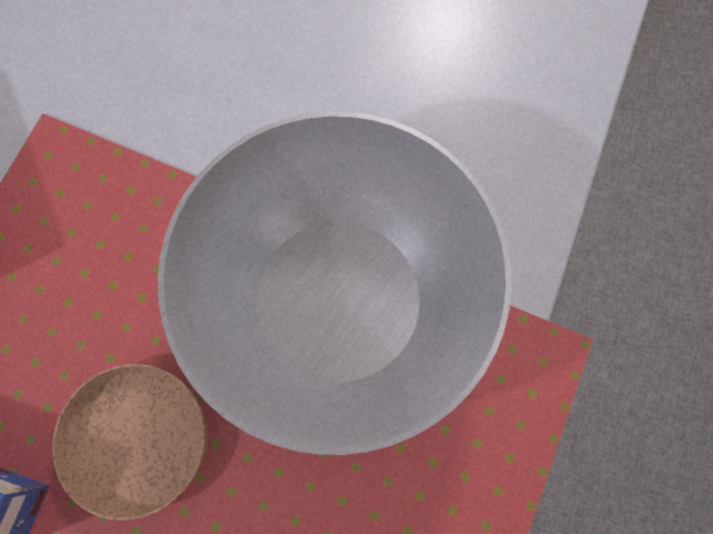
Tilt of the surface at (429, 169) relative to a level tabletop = 77°
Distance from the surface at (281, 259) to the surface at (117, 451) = 160 mm
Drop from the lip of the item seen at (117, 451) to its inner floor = 14 mm
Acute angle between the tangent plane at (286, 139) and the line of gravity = 8°
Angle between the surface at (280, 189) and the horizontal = 56°
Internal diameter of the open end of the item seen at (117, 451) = 90 mm
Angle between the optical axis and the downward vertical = 14°
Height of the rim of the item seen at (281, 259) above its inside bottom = 79 mm
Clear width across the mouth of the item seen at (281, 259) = 188 mm
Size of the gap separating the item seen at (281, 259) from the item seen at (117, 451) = 30 mm
